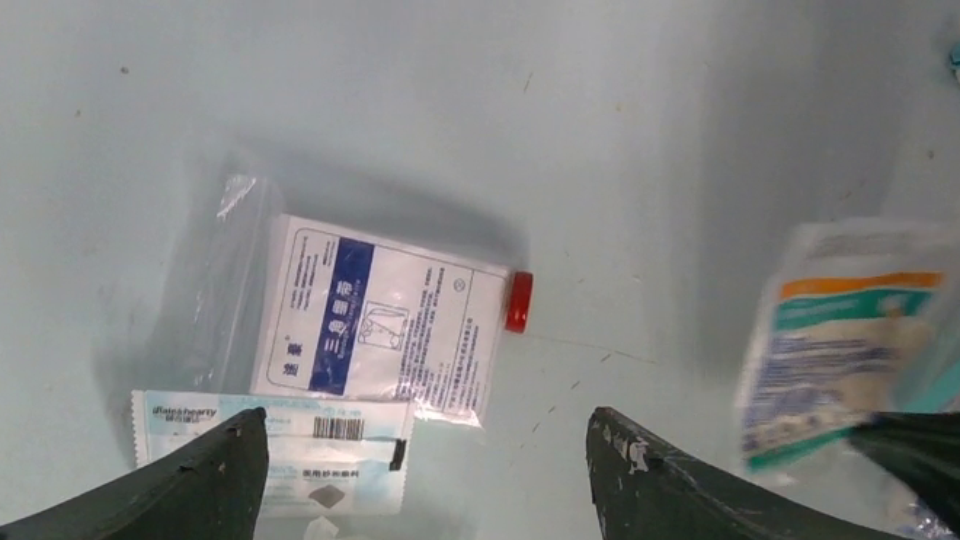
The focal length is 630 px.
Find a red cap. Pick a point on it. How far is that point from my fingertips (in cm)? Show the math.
Where the fingertips would meet: at (424, 428), depth ≈ 14.9 cm
Red cap: at (522, 280), depth ≈ 25.9 cm
Forward = object depth - fingertip depth = 25.9 - 14.9 = 11.0 cm
Right of the fingertips ≈ 4.0 cm
Down from the fingertips ≈ -4.7 cm
Distance = sqrt(forward^2 + right^2 + down^2) = sqrt(11.0^2 + 4.0^2 + (-4.7)^2) = 12.6 cm
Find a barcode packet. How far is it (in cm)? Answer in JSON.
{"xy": [338, 440], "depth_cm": 24.5}
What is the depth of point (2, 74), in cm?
22.4
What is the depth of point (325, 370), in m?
0.234
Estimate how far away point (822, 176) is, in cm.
31.1
